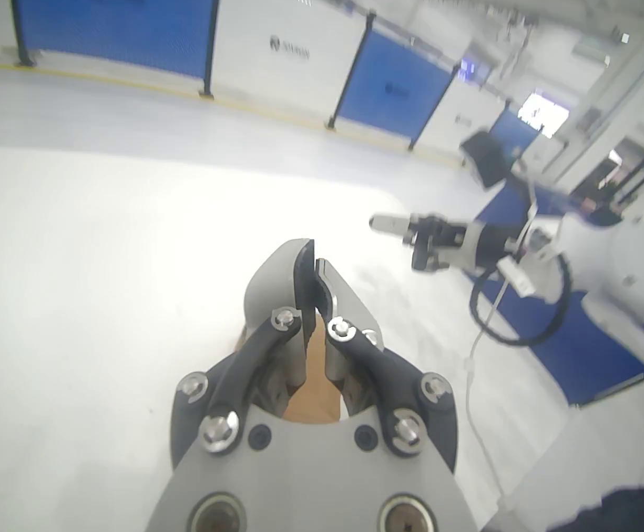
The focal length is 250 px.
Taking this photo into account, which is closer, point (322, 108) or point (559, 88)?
point (322, 108)

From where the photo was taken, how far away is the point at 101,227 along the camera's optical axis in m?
0.29

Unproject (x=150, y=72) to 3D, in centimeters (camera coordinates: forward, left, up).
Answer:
(209.9, 155.5, 174.4)

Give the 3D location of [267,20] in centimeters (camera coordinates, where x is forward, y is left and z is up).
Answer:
(210.7, 49.0, 219.8)

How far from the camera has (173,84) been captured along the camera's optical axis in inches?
87.74

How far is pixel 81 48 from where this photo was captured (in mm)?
1793

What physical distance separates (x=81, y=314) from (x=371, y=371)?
11.07 inches

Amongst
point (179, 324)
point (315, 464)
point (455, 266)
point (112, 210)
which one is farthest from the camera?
point (112, 210)

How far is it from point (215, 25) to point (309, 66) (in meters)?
0.92

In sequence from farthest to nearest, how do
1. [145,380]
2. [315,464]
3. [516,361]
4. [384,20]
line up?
[384,20], [516,361], [145,380], [315,464]

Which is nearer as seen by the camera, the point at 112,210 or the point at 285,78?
the point at 112,210

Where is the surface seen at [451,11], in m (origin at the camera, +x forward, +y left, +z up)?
(4.059, -2.292, 4.475)

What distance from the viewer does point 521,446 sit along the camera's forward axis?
29.6 cm

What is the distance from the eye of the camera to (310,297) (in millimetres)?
118

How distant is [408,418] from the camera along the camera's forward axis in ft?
0.20

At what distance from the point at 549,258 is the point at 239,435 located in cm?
25.2

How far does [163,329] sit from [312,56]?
3048 millimetres

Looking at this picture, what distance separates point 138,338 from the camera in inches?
8.92

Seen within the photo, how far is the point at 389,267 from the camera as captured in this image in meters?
0.46

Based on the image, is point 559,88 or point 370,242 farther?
point 559,88

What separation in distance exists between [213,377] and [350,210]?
0.50m

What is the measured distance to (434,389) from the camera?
0.239 feet

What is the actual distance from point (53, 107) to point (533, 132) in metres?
5.95
